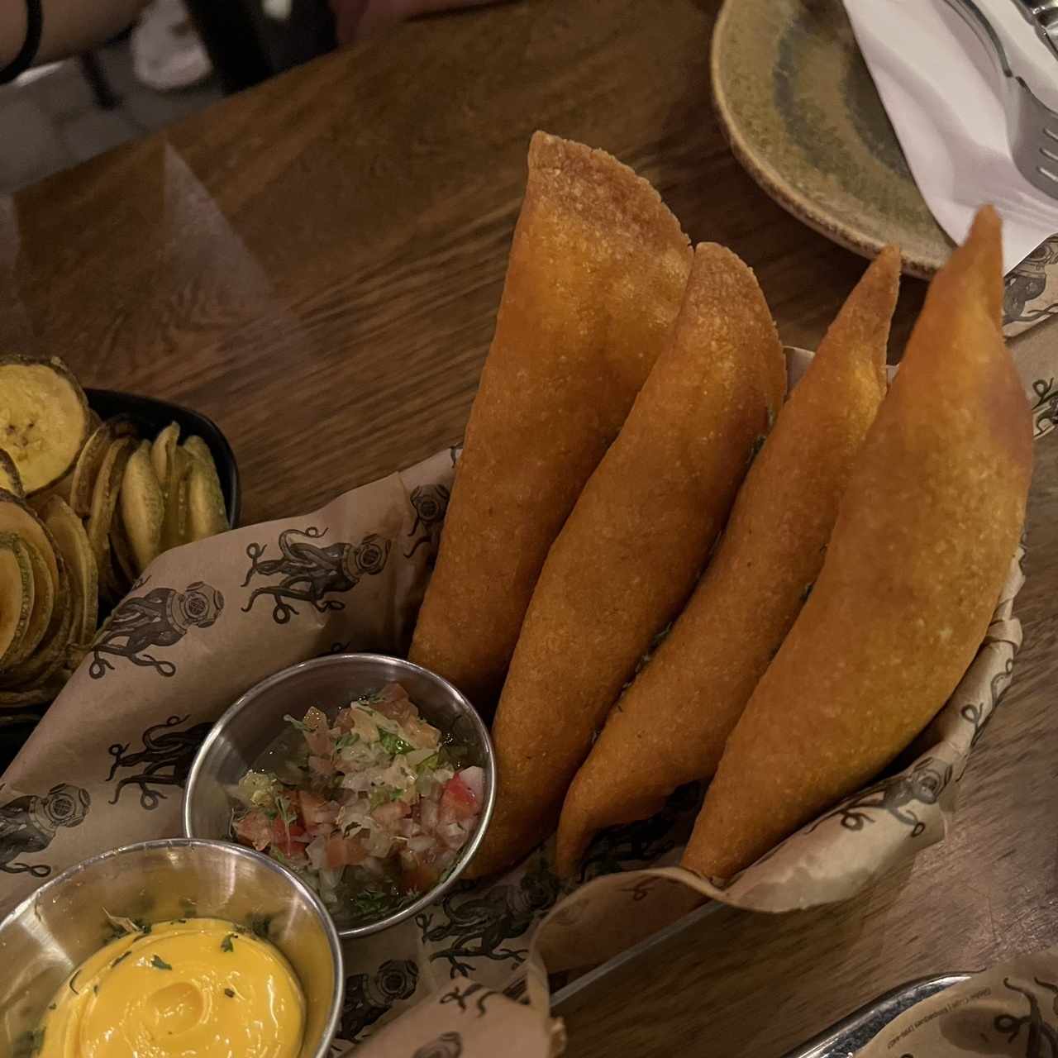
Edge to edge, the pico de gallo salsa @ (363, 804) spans 0.055m.
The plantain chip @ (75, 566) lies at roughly 0.379m from the camera.
